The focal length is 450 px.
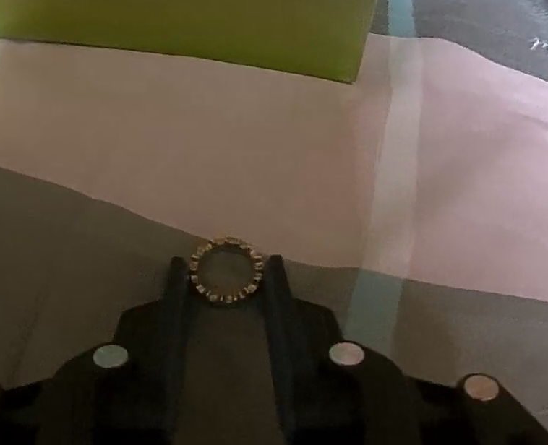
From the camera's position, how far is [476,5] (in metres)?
0.23

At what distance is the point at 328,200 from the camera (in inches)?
5.77

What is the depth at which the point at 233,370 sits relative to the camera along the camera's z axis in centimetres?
11.4

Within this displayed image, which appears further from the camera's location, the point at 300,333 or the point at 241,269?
the point at 241,269

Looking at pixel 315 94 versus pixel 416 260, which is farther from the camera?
pixel 315 94

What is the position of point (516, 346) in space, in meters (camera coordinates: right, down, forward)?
(0.078, 0.042, 0.124)

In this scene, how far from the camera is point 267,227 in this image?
0.14 m

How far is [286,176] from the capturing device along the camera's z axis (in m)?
0.15

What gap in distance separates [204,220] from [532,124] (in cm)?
15.5

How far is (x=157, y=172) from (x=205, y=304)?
5.0 cm

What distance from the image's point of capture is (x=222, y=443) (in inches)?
4.08

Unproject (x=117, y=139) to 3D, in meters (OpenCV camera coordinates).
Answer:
(-0.056, -0.029, 0.150)

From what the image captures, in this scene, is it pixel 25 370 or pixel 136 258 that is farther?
pixel 136 258

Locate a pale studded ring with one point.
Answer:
(226,274)

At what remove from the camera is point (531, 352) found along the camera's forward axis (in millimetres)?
123

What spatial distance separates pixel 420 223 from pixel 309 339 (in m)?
0.07

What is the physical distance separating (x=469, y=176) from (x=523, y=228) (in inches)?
1.16

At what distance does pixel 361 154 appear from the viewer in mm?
159
